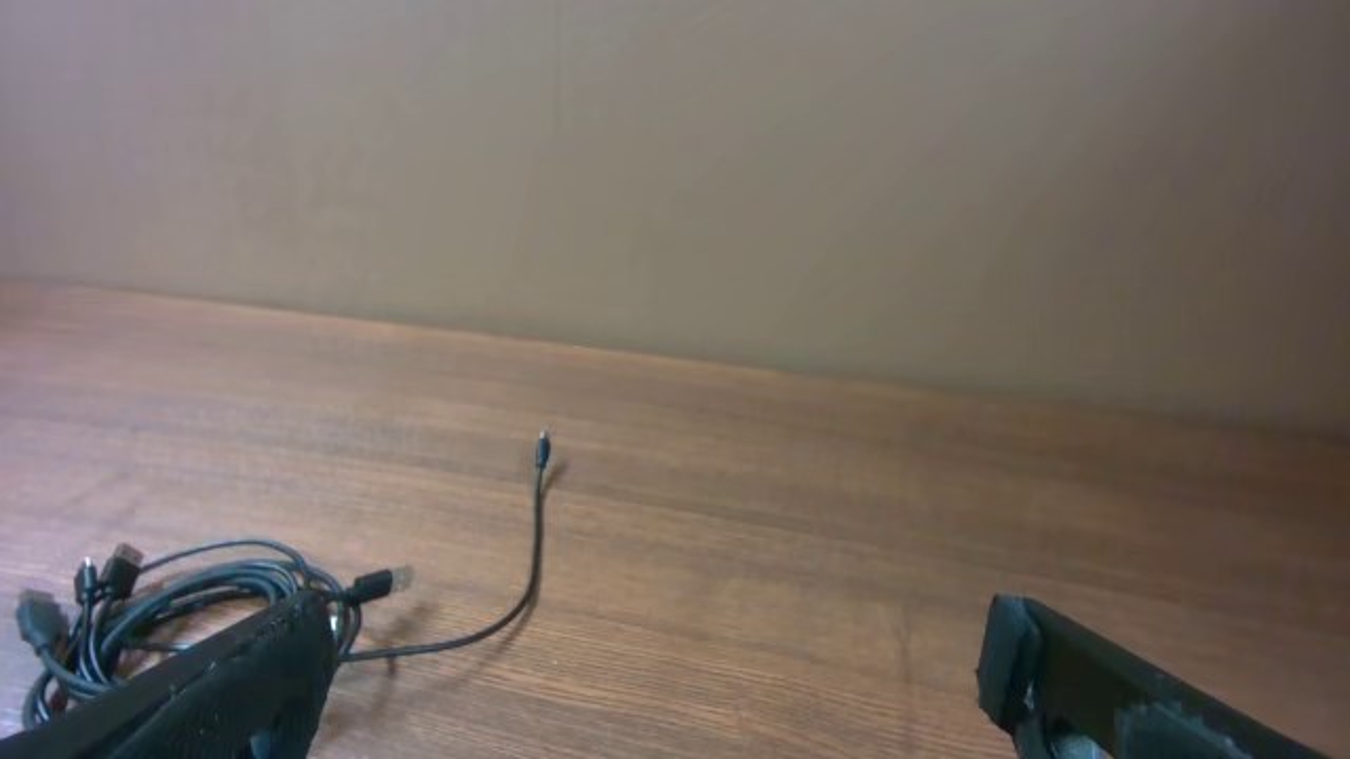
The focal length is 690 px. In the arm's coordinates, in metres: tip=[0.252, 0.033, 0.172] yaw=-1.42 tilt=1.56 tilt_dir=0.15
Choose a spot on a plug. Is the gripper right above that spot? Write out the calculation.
Plug: pixel (39, 614)
Going straight down, the gripper lands: below the image
Offset right in the image ≈ -0.274 m
Offset up in the image ≈ 0.155 m
Image right, in the arm's axes = (cos(yaw), sin(yaw)) = (cos(-1.42), sin(-1.42)) = (0.150, -0.989)
Image up, in the arm's axes = (-sin(yaw), cos(yaw)) = (0.989, 0.150)
Move = offset right × image right + offset up × image up = -0.274 × (0.150, -0.989) + 0.155 × (0.989, 0.150) = (0.112, 0.294) m
Goal = tip + move = (0.252, 0.033) + (0.112, 0.294) = (0.364, 0.327) m
Length of the move = √(0.112² + 0.294²) = 0.315 m
Lined up (within 0.02 m)? 0.315 ≥ 0.02, so no
